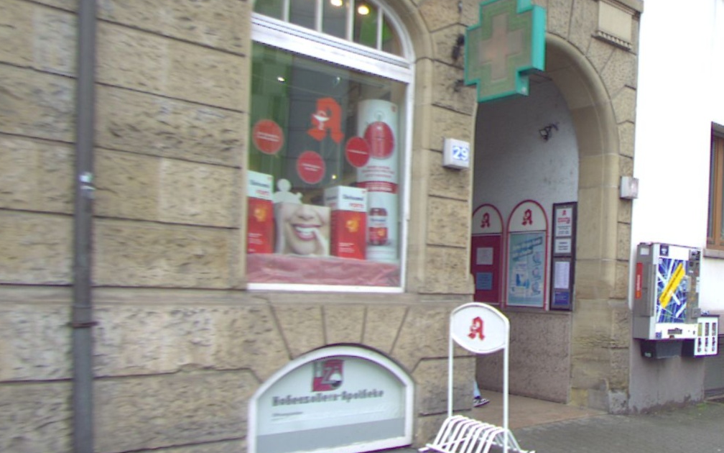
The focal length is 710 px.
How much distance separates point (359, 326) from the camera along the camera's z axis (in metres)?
5.56

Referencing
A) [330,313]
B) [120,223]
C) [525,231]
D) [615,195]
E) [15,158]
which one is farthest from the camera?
[525,231]

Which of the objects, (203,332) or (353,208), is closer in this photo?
(203,332)

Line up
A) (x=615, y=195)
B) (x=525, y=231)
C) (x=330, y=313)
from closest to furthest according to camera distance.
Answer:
(x=330, y=313) < (x=615, y=195) < (x=525, y=231)

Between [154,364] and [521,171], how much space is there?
5.40 m

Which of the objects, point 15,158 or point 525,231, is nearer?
point 15,158

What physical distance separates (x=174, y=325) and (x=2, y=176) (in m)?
1.24

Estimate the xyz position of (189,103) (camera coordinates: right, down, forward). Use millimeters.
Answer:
(-1091, -753, 4994)

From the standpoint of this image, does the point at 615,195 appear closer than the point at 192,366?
No

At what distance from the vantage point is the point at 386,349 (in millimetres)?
5684

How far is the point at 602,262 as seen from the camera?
7.55m

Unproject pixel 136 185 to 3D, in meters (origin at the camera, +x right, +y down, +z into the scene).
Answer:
(-1.37, -0.23, 4.75)

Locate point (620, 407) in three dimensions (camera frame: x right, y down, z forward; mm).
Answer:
(2821, 1886, 7351)

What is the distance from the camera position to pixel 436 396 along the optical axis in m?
5.95

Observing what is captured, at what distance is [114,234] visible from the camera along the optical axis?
4.66 m

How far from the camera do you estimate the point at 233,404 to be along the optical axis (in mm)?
4962

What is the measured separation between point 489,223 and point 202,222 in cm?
490

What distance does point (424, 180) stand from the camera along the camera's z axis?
19.9 feet

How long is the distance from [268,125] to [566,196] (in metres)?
3.98

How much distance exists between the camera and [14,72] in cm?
444

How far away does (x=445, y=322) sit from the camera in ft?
19.8

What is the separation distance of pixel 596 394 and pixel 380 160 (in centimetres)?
353

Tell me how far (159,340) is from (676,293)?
18.0 ft
